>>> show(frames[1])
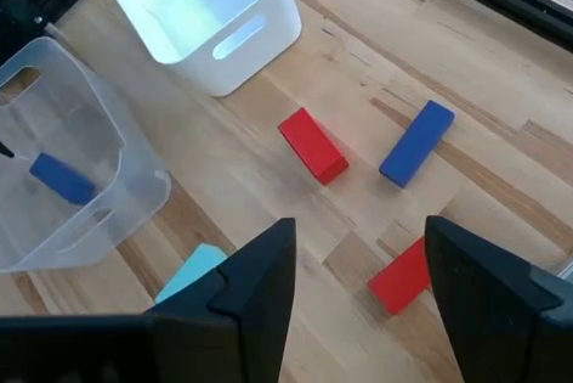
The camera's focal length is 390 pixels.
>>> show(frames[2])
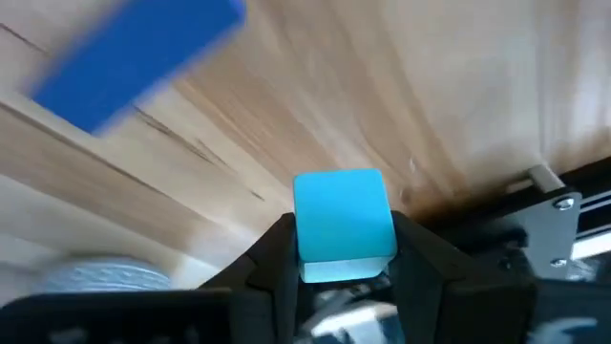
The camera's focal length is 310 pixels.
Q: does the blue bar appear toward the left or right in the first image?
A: right
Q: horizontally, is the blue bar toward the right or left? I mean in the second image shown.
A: left
